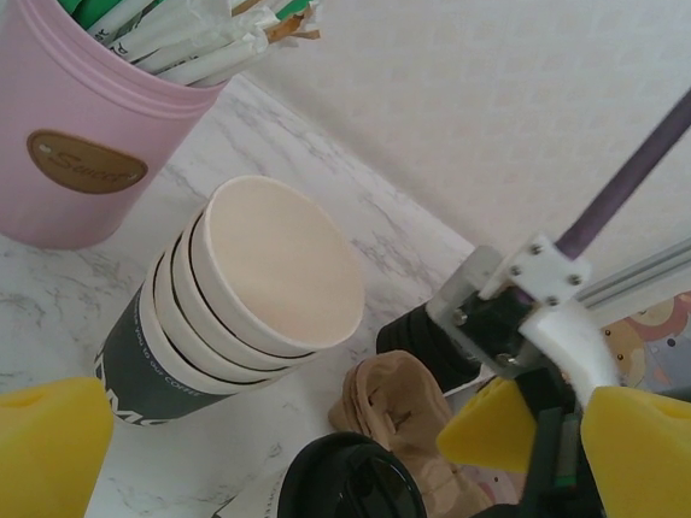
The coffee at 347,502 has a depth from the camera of 21 cm.
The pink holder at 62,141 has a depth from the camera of 23 cm.
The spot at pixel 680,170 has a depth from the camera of 72 cm.
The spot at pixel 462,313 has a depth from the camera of 16 cm.
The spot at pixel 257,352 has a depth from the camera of 19 cm.
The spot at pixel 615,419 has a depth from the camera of 8 cm.
